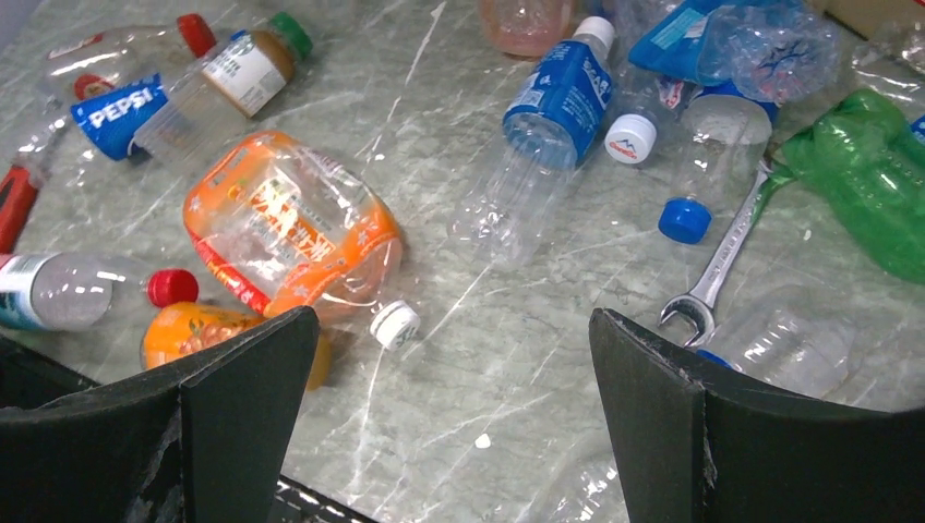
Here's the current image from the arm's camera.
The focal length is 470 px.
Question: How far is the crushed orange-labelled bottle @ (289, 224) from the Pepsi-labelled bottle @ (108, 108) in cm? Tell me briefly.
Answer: Looks like 22.5 centimetres.

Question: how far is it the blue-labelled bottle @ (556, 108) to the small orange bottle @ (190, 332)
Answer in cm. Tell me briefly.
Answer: Estimated: 28.6 centimetres.

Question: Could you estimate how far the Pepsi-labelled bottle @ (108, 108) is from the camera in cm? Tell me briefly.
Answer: 41.0 centimetres from the camera.

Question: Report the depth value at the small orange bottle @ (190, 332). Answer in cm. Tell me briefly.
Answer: 31.0 centimetres, roughly.

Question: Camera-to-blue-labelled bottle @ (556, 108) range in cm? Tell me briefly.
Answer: 31.9 centimetres from the camera.

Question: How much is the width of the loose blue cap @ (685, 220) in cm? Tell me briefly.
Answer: Roughly 2.9 centimetres.

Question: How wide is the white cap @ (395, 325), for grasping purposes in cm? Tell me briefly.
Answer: Something like 3.0 centimetres.

